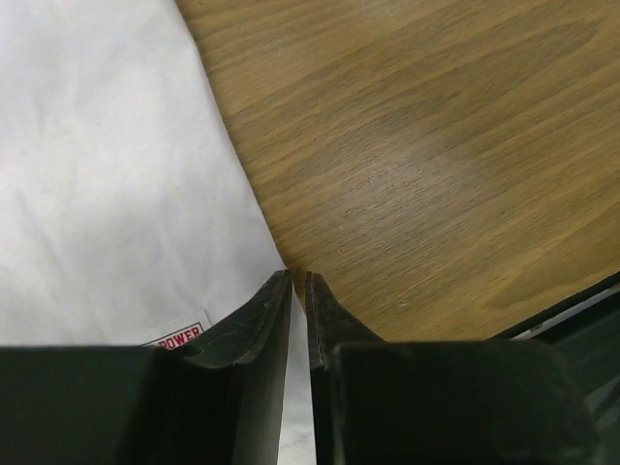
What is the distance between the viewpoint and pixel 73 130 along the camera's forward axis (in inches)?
5.27

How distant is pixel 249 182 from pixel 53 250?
0.257 ft

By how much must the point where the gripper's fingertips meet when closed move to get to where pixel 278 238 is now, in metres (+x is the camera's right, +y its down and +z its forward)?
(-0.008, -0.016, 0.006)

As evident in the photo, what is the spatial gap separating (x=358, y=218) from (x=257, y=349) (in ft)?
0.309

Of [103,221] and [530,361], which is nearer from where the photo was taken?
[530,361]

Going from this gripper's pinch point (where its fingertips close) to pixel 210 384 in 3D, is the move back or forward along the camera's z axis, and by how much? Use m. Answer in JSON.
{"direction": "back", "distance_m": 0.105}

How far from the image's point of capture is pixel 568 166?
0.546 feet

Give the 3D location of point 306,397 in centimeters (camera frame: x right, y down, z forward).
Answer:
(-0.1, 2.1, 4.9)

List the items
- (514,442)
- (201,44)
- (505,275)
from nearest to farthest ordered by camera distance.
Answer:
(514,442) < (201,44) < (505,275)

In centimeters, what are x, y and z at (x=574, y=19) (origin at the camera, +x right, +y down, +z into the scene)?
(10.6, -8.8, 15.2)

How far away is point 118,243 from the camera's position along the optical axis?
144 millimetres

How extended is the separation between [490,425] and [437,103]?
145 millimetres

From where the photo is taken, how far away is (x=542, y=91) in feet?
0.515

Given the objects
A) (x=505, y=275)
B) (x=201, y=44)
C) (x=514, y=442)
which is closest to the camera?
(x=514, y=442)

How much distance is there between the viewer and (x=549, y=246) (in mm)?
175

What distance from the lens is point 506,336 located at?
18.4 cm

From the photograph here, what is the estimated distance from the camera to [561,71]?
15.6 centimetres

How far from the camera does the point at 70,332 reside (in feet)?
0.493

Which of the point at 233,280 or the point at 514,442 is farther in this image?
the point at 233,280

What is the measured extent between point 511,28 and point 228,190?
12.9 centimetres

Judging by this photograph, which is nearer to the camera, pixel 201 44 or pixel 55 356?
pixel 55 356

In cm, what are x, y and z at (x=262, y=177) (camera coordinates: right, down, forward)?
(-2.0, -2.4, 14.9)

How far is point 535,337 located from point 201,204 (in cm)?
17.2

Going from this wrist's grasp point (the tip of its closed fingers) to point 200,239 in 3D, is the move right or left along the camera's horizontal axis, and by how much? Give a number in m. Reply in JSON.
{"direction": "left", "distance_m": 0.037}

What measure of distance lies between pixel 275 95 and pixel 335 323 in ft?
0.303

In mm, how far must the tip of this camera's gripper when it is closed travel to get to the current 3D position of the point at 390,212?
48

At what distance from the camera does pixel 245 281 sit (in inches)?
5.99
